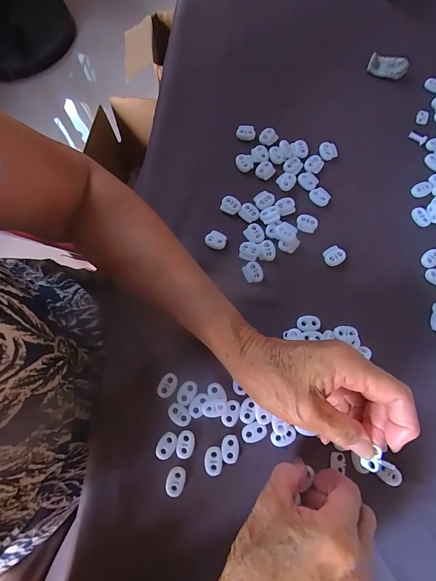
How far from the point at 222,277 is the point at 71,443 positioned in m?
0.211

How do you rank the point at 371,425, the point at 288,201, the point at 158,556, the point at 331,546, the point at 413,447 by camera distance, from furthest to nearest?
the point at 288,201 > the point at 413,447 > the point at 158,556 > the point at 371,425 > the point at 331,546

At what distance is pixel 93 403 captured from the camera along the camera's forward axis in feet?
1.004

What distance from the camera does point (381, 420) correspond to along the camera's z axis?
0.217 meters

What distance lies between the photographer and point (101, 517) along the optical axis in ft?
0.834

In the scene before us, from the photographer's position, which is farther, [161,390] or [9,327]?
[161,390]

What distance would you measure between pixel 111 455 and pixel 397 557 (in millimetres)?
253

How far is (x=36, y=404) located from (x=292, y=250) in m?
0.264

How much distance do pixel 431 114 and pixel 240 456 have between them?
1.464ft

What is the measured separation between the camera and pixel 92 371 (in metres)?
0.316

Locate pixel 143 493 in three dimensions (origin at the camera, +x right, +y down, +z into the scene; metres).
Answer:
(-0.064, 0.174, 0.258)

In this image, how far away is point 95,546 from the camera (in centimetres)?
24.7

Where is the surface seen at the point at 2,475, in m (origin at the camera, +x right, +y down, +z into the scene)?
(-0.144, 0.124, 0.202)

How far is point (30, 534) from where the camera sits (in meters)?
0.276

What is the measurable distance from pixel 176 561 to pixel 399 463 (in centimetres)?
20.5

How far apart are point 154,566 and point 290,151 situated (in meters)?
0.418

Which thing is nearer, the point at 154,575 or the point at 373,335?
the point at 154,575

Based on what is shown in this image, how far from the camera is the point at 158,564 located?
0.790 feet

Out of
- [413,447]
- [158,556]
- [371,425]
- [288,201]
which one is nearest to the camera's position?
[371,425]

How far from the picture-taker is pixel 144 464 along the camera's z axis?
264mm

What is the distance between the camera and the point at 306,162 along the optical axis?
0.349 m

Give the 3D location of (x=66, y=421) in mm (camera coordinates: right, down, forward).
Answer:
(-135, 117, 270)

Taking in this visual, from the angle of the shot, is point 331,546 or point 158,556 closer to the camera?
point 331,546
